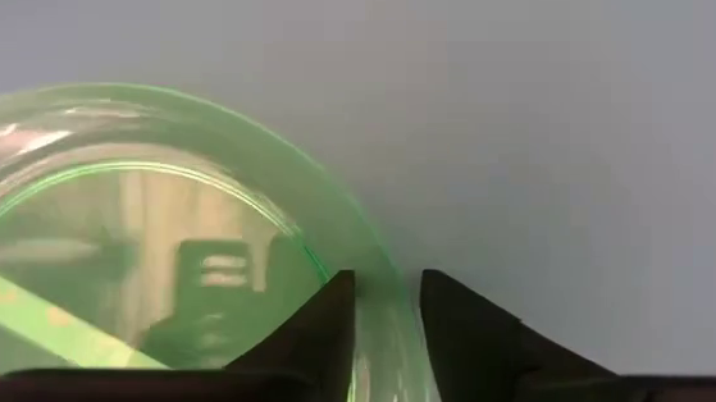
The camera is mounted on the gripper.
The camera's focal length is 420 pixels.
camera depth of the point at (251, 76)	114 millimeters.
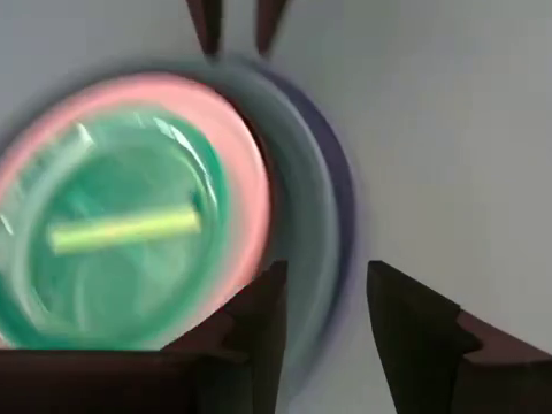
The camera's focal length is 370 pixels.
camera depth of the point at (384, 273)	94 millimeters.
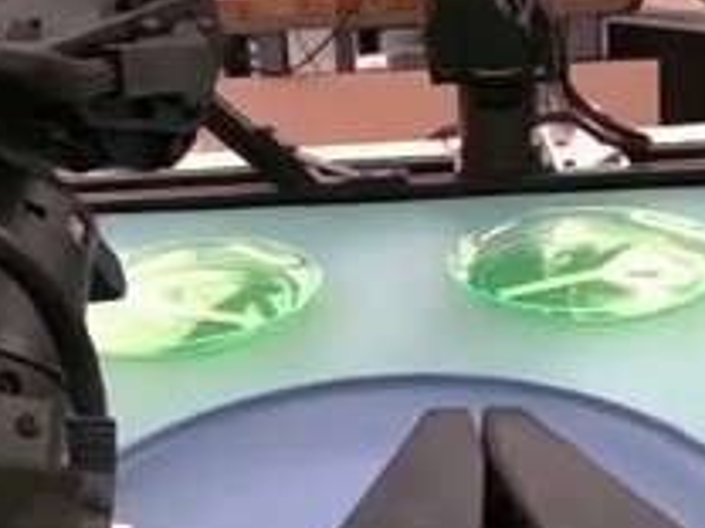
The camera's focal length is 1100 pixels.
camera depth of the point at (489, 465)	92 millimeters.
